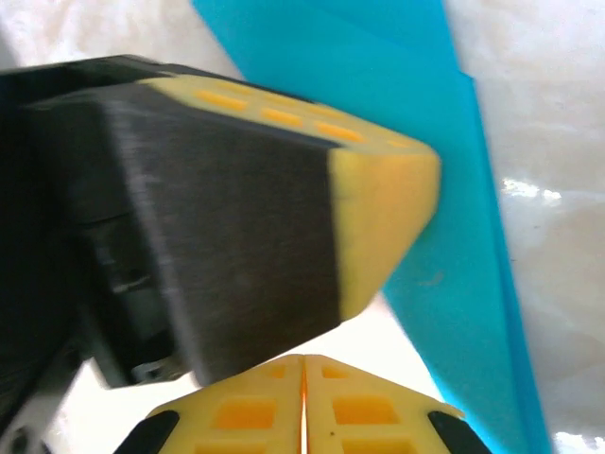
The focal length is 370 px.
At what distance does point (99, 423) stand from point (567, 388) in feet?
0.932

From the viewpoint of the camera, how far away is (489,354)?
0.094m

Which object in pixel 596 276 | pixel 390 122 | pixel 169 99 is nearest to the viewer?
pixel 169 99

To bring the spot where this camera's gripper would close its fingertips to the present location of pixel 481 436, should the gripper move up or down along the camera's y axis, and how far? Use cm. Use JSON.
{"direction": "down", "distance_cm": 1.9}

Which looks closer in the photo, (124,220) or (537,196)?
(124,220)

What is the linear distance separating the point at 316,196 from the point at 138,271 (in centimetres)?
3.4

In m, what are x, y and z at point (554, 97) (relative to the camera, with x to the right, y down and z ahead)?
(0.054, -0.029, 0.079)

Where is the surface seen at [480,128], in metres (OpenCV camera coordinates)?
(0.043, -0.025, 0.089)

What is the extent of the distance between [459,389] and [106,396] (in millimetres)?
235

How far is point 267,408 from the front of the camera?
0.069 meters

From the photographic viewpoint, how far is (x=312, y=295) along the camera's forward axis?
0.221 ft

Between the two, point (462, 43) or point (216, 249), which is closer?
point (216, 249)

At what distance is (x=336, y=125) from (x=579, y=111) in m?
0.051

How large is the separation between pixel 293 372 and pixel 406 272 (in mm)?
45

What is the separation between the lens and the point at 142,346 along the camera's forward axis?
2.80 inches

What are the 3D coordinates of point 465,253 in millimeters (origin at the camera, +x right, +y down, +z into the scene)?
(41, 6, 94)

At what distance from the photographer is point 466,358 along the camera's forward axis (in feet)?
0.320

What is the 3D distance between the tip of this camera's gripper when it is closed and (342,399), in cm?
2.5

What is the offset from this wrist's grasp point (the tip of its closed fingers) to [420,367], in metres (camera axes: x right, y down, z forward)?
(0.033, 0.004, 0.012)

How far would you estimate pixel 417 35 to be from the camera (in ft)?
0.311

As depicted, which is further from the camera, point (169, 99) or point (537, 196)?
point (537, 196)

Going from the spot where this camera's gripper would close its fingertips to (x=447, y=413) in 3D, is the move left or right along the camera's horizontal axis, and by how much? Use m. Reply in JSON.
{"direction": "right", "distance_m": 0.024}

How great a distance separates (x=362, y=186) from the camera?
6.4 centimetres

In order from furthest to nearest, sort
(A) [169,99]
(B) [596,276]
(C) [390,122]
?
(C) [390,122], (B) [596,276], (A) [169,99]

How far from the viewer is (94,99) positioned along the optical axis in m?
0.054

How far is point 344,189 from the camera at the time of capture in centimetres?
6.2

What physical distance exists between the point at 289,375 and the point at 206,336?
0.072ft
